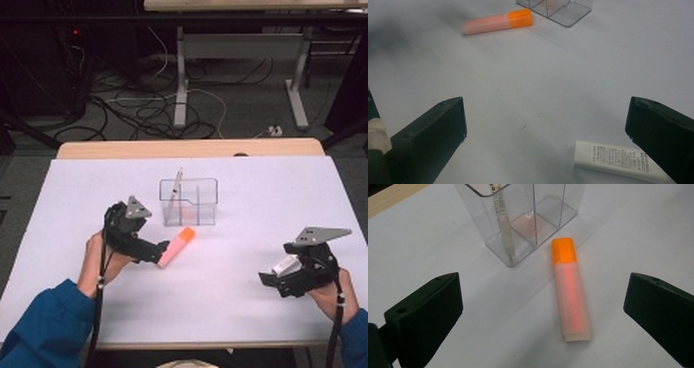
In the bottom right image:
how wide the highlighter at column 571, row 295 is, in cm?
2.7 centimetres
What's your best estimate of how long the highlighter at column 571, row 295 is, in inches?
4.4 inches
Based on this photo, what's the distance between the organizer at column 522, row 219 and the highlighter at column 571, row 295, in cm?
8.8 centimetres
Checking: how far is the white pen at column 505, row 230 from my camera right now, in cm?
14.7 centimetres
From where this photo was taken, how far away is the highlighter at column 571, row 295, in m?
0.166 metres
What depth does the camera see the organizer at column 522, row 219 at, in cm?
15.1 centimetres
